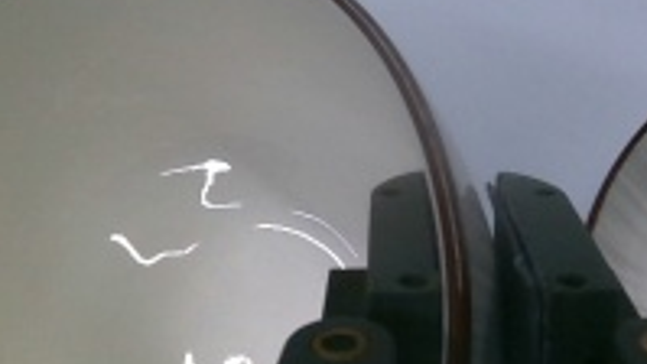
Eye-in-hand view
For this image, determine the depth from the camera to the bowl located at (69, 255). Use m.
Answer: 0.155 m
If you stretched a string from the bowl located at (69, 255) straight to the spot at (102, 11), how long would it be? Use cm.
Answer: 5.8 cm
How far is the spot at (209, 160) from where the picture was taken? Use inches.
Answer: 5.5 in
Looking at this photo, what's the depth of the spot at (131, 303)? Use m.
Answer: 0.153 m
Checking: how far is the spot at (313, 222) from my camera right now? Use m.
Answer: 0.139 m
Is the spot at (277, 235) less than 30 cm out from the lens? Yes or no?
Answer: yes
